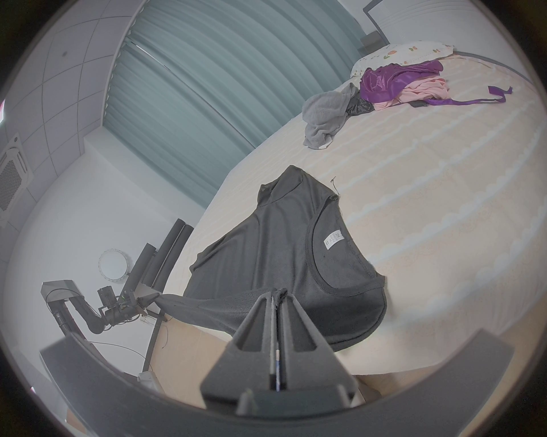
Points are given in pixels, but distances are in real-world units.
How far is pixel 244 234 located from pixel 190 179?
2.321m

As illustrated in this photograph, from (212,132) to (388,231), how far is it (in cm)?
201.9

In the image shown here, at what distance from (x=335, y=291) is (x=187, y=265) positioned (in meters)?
0.753

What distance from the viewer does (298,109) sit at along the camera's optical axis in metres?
1.307

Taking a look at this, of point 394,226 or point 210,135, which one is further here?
point 210,135

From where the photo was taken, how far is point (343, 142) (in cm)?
35.6

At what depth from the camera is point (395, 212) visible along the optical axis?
0.167 metres

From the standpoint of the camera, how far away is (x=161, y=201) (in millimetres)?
2105

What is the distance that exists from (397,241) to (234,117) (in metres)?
1.841

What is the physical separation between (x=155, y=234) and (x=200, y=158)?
1392 mm

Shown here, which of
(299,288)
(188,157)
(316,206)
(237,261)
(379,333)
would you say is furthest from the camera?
(188,157)

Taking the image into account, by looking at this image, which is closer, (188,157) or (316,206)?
(316,206)

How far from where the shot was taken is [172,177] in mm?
2188

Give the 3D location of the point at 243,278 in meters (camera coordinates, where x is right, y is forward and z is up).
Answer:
(-0.066, 0.311, -0.133)

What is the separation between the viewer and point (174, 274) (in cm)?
77.4

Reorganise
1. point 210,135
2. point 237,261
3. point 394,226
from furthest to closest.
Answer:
point 210,135
point 237,261
point 394,226

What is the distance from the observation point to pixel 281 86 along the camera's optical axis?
1150 mm

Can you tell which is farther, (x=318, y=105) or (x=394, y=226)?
(x=318, y=105)

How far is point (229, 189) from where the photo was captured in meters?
0.977

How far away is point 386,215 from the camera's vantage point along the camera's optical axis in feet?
0.578

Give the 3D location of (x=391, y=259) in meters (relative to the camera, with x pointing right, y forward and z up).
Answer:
(0.139, 0.142, -0.048)

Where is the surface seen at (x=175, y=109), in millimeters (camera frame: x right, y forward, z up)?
(-1220, 1352, 1354)

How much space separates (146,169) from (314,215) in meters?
2.952
